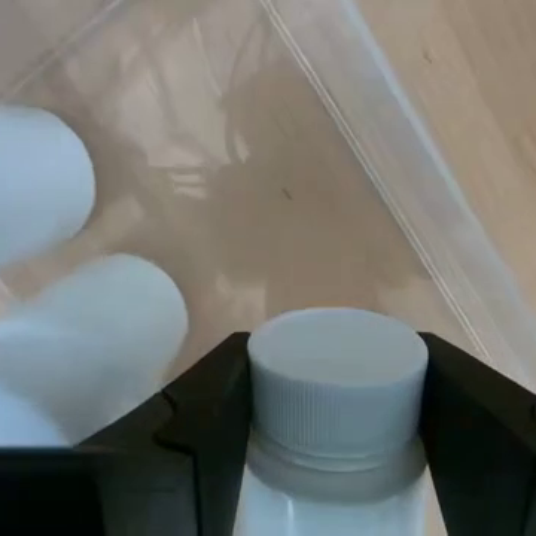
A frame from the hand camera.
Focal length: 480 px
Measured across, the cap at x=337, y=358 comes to 3 cm.
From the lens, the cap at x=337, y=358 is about 9 cm away.
